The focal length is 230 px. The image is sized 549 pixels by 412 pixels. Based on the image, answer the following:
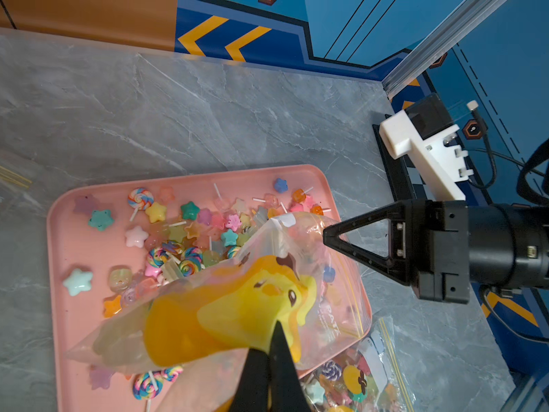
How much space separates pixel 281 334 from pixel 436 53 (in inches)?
28.92

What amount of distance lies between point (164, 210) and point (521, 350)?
2.544 ft

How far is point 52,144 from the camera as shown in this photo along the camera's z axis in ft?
0.86

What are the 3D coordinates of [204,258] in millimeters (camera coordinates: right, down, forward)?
(-86, 59, 280)

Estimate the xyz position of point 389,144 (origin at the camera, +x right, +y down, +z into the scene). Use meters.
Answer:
(0.101, -0.051, 0.204)

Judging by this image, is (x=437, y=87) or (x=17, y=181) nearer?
(x=17, y=181)

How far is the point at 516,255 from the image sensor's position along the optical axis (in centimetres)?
16.2

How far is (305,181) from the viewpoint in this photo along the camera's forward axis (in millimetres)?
404

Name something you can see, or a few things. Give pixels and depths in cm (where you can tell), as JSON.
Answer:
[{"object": "pink tray", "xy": [65, 249], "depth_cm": 23.5}, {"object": "ziploc bag", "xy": [233, 307]}]

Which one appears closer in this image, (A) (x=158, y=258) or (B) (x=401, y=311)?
(A) (x=158, y=258)

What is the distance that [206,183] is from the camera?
32.4cm

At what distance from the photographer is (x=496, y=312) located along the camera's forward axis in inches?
21.63

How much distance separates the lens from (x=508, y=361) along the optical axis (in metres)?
0.54

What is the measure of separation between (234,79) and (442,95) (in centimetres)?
52.5

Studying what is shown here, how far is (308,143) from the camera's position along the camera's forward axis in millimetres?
441

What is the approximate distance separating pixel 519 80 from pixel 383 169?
29.8 cm

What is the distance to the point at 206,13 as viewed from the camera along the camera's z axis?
1.173 ft

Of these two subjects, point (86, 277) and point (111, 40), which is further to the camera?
point (111, 40)
